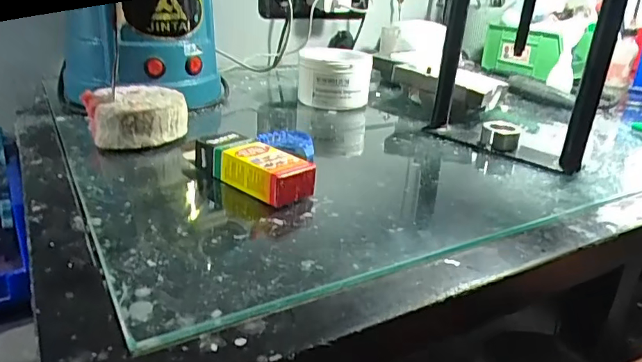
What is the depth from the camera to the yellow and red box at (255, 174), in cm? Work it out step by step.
Edge pixels: (195, 143), (314, 191)
Real size across the line of sight ≈ 10.0 cm
Size in pixels = √((314 − 195)² + (191 − 143)²) = 128 px
Focal length ≈ 490 px
Depth = focal length × real size / size in pixels = 490 × 10.0 / 128 = 38.3 cm
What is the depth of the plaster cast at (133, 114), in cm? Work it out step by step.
Edge pixels: (91, 120), (188, 115)
Real size across the line of sight ≈ 9.1 cm
Size in pixels = √((188 − 91)² + (120 − 115)²) = 97 px
Depth = focal length × real size / size in pixels = 490 × 9.1 / 97 = 46.0 cm
